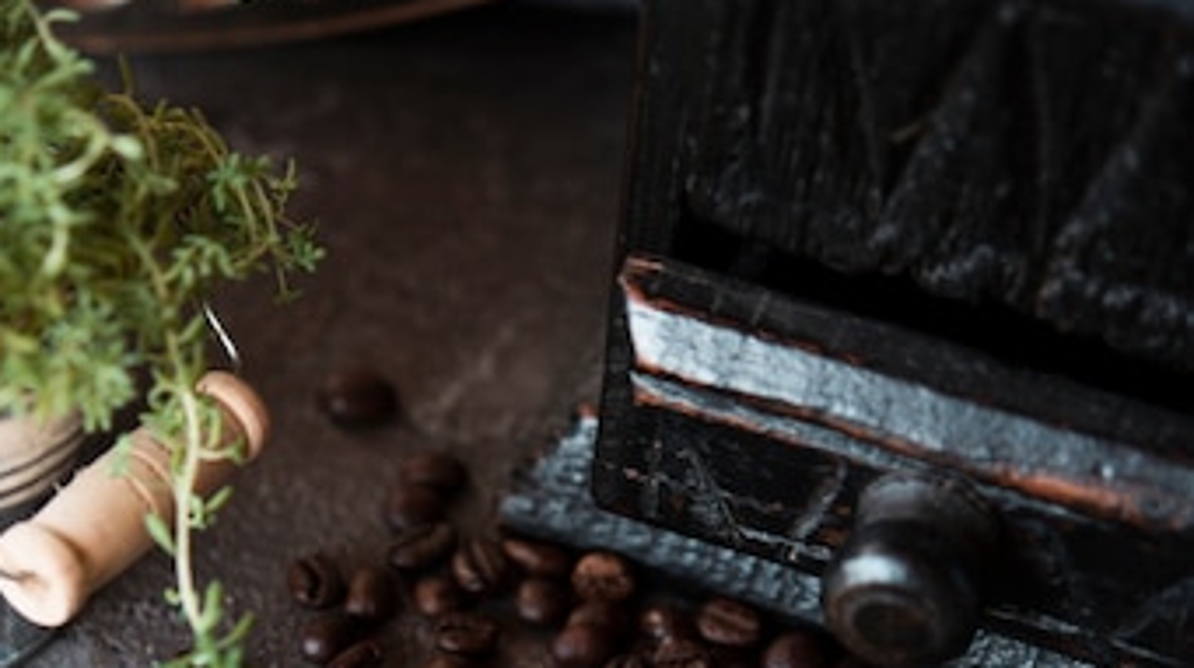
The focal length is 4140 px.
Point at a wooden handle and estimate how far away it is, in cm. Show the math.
Location: (113, 512)
Endpoints: (8, 599), (257, 396)
Span in the image = sqrt((257 - 8)^2 + (599 - 396)^2) = 321 px
Real span: about 4.9 cm
Depth = focal length * real span / span in the image = 4140 * 4.9 / 321 = 63.2 cm
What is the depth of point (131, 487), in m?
0.631
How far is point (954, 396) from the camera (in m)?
0.615
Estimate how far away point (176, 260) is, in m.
0.607
